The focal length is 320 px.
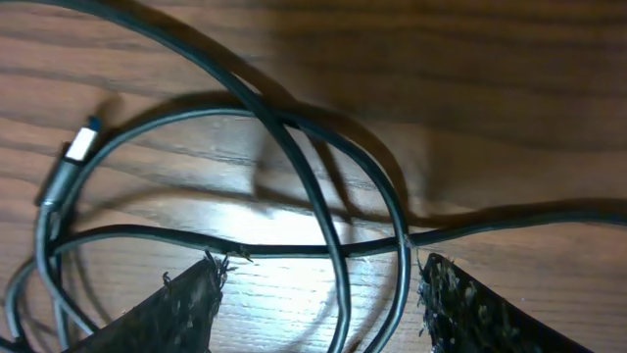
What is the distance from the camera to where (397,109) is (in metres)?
0.10

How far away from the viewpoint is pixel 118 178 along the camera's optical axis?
122 millimetres

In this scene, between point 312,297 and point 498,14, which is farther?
point 312,297

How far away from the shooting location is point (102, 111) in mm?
112

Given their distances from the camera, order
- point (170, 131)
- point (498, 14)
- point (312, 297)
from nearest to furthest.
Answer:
1. point (498, 14)
2. point (170, 131)
3. point (312, 297)

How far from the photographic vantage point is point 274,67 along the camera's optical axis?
10.2 cm

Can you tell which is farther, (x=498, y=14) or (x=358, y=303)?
(x=358, y=303)

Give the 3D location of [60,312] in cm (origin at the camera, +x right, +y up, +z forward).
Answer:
(-11.7, -6.4, 14.8)

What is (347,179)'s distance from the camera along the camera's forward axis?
0.371ft

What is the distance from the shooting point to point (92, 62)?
0.11 meters

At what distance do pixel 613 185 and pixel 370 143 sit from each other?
3.22 inches

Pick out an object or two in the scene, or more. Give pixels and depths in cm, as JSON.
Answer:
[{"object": "plug", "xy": [73, 158], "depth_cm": 11.7}]

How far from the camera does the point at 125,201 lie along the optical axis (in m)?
0.12

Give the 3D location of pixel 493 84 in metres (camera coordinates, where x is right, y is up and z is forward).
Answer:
(0.056, 0.028, 0.098)

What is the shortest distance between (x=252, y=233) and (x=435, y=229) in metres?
0.07

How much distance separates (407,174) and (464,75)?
0.117 feet

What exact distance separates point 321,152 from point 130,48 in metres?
0.07

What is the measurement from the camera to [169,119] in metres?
0.11
